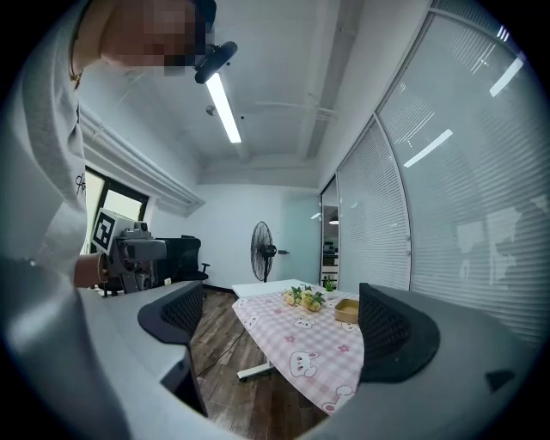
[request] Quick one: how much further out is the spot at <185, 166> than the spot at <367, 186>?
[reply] 1.34 m behind.
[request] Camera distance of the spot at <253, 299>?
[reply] Looks like 0.65 m.
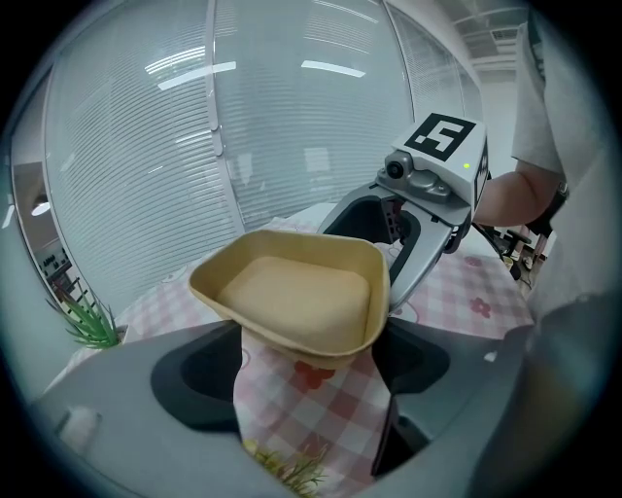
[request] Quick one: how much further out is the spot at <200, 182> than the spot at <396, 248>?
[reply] 0.19 m behind.
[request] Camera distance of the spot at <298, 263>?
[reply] Looks like 0.16 m.
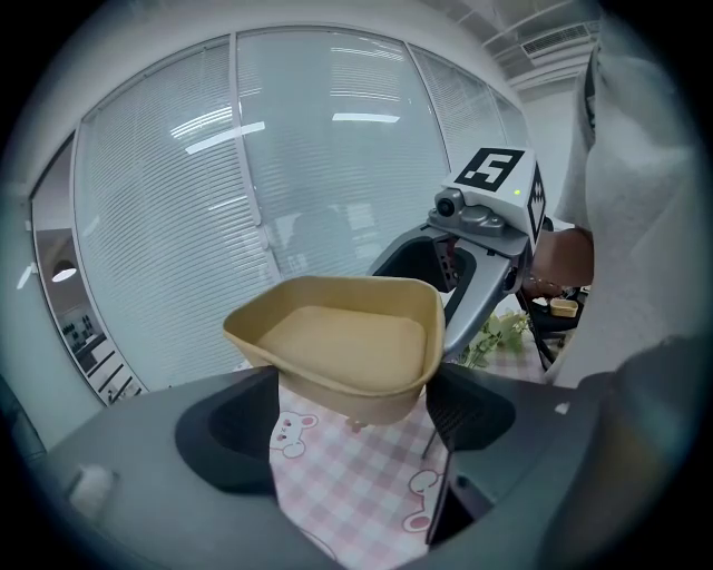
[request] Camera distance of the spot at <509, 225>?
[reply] Looks like 0.10 m.
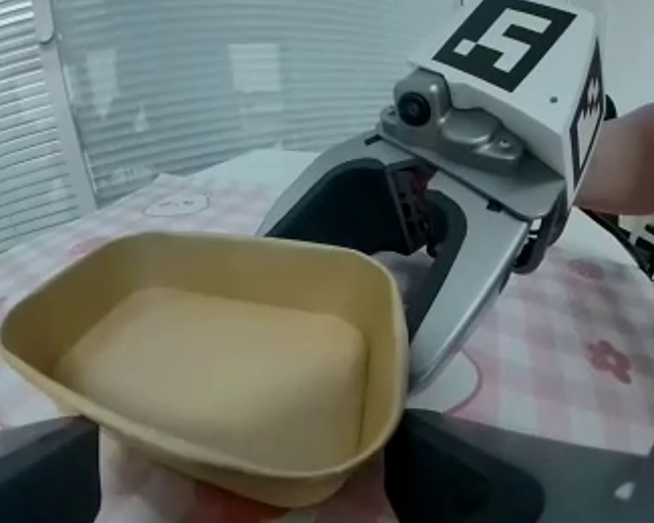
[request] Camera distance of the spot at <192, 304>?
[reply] Looks like 0.16 m.
